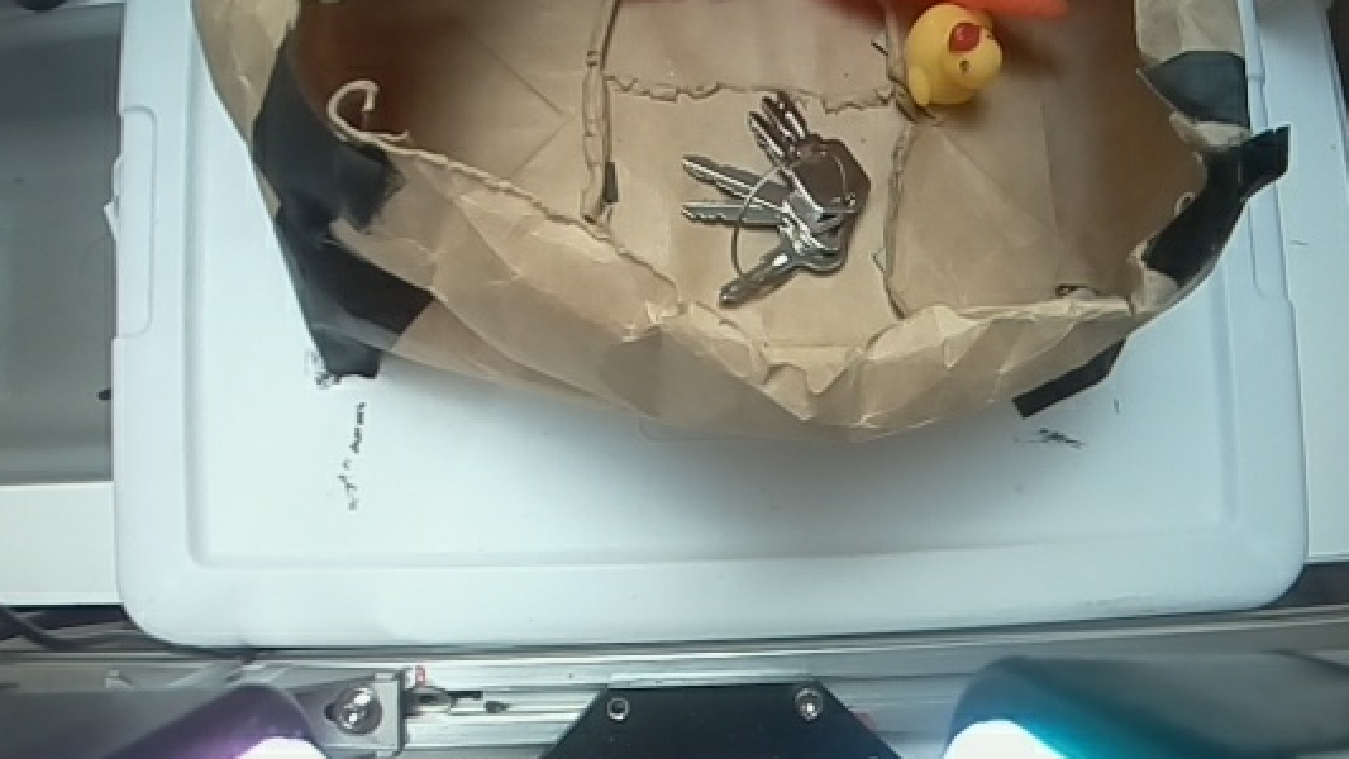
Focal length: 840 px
The vector from the paper-lined basket at (601, 340) to the rubber duck at (952, 56) has a length of 7.0 inches.
Edge to edge, the rubber duck spans 1.2 inches.
The camera sees the rubber duck at a depth of 10.2 inches.
